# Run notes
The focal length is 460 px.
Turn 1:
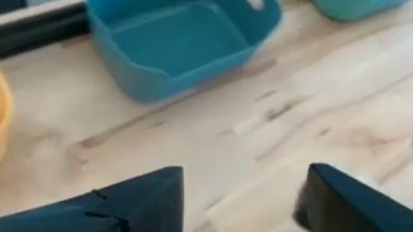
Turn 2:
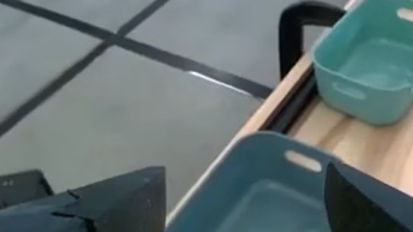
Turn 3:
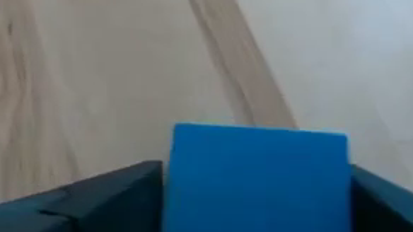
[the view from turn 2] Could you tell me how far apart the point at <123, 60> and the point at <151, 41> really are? It's about 16.7 cm.
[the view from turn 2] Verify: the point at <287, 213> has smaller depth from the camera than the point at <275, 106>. yes
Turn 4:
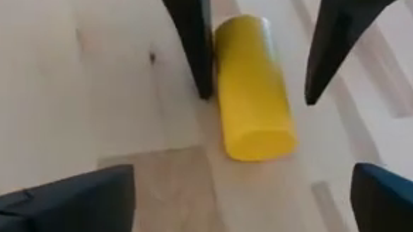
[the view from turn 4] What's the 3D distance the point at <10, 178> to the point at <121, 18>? I'd say 9.8 cm.
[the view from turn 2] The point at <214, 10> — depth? Its depth is about 224.6 cm.
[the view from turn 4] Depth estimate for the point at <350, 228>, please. It's 20.3 cm away.
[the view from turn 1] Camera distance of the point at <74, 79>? About 38.0 cm.
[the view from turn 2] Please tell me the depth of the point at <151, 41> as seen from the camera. Maybe 213.8 cm.
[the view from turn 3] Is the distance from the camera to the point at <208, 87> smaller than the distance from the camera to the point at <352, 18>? yes
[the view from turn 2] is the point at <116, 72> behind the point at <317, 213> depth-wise yes
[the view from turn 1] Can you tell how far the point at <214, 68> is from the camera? The camera is 38.4 cm from the point at <214, 68>.
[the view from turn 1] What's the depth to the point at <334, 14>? Approximately 49.1 cm.
